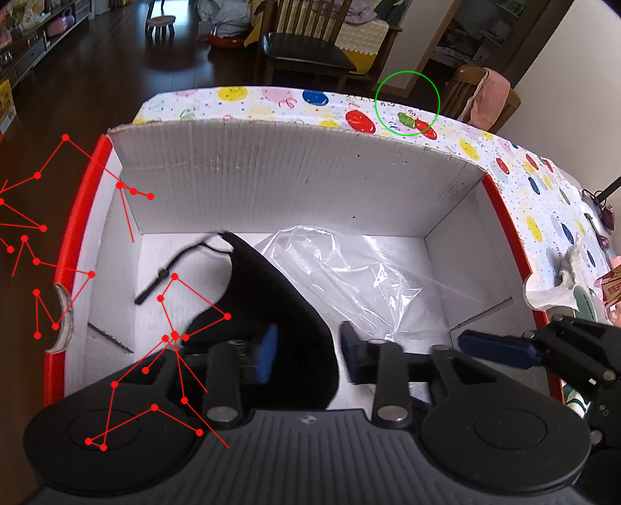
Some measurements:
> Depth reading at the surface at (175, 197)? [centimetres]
18.0
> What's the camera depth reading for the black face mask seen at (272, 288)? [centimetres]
16.8
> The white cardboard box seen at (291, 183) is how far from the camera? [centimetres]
19.3
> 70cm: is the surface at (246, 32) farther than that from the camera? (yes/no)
yes
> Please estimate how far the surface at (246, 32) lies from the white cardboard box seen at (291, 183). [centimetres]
219.4
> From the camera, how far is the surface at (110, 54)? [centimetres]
150.4
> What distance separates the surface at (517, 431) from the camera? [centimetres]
4.0
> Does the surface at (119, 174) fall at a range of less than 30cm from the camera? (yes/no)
yes
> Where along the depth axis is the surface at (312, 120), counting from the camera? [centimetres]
33.4
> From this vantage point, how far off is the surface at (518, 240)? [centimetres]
17.1
